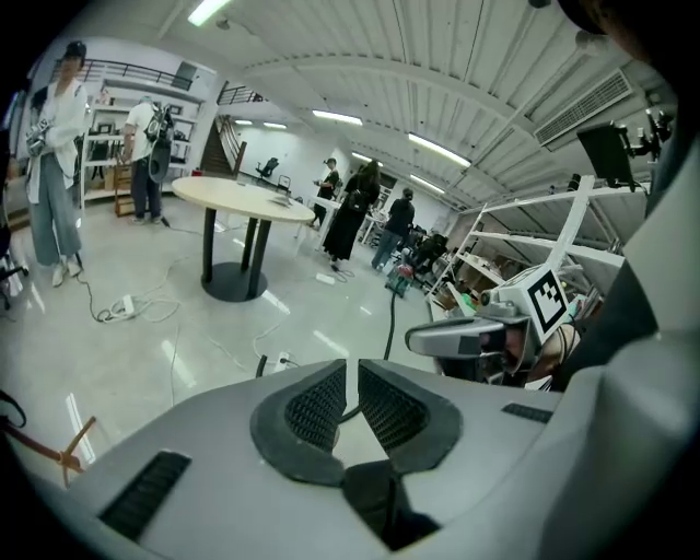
[request] Say which is nearer to the lens: point <422, 271> or point <384, 298>. Reply in plain English.
[reply] Point <384, 298>, I think.
[request] Estimate how far point <384, 298> lies from point <287, 159> in the physical scene. A rough figure will do. Reply in plain English.
[reply] Estimated: 20 ft.
[request] How much larger is the depth of point <287, 159> than that of point <427, 241>? A rough figure will do. Reply in plain English.
[reply] That's about 6 ft.
[request] What is the distance between the camera and point <273, 268>? A rough figure will do. Reply in plain English.
[reply] Its depth is about 6 ft.
[request] Checking: how far is point <294, 220> from my camera right now? A rough figure will do. Reply in plain English.
[reply] 3 ft.
[request] How far is point <423, 214> from where the picture was taken? A rough figure will do. Reply in plain English.
[reply] Looks like 19 ft.
